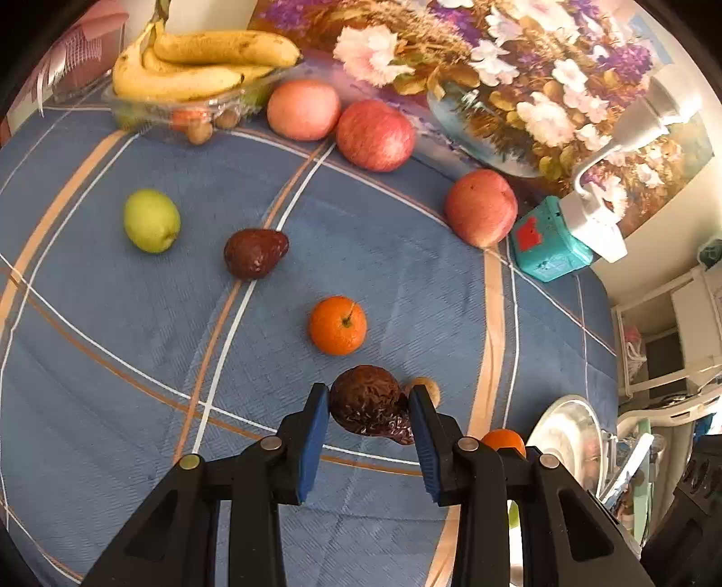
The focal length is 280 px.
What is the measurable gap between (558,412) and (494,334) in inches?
4.95

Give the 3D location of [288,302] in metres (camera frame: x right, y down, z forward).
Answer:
(-0.052, -0.010, 0.181)

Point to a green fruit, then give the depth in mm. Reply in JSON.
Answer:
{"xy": [151, 220], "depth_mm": 130}

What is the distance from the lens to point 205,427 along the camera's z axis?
13.7cm

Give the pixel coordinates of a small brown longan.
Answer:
(432, 389)

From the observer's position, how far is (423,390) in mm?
111

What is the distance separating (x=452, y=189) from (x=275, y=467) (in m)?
0.274

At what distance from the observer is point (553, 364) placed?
0.266 metres

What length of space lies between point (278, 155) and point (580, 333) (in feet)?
1.496

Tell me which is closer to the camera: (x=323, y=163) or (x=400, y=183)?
(x=323, y=163)

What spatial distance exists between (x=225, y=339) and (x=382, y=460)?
0.131 m

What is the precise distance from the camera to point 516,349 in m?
0.244

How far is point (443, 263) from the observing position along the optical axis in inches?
9.47

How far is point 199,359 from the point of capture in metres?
0.148

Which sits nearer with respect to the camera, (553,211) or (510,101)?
(510,101)

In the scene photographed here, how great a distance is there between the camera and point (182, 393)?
0.451 ft

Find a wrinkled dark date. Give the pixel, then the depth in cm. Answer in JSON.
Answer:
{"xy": [371, 407], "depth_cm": 11.8}

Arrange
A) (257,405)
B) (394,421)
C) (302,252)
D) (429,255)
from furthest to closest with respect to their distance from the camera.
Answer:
(429,255)
(302,252)
(257,405)
(394,421)

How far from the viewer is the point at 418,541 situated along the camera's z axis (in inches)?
6.29

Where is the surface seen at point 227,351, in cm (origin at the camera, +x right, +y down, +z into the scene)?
(-8.6, 2.2, 15.7)
